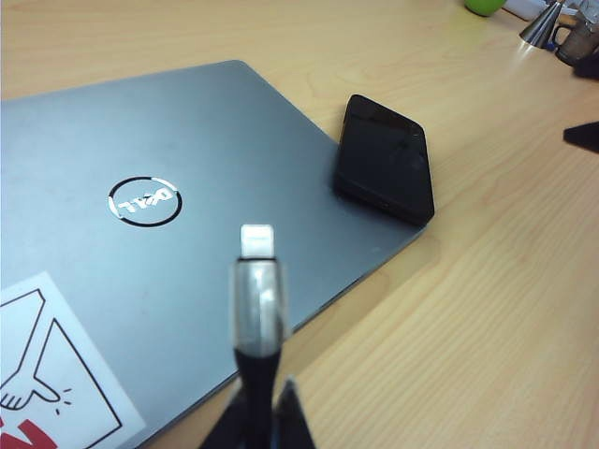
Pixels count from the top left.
Comparing how far the spot at column 177, row 36 and the spot at column 343, row 378 are from the camera, the nearer is the spot at column 343, row 378.
Comparing how far the spot at column 70, row 228 and the spot at column 221, row 63 are from the camera, the nearer is the spot at column 70, row 228.
Comparing how far the spot at column 452, row 83 and the spot at column 329, row 220 are from the camera, the nearer is the spot at column 329, row 220.
From the viewpoint of this photo, the spot at column 451, row 303 is 11.7 in away.
The straight-line distance between the spot at column 70, row 228 and the spot at column 221, row 63 is 8.5 in.
As the crow flies, the spot at column 343, row 378 to the spot at column 177, row 36 is 14.3 in.
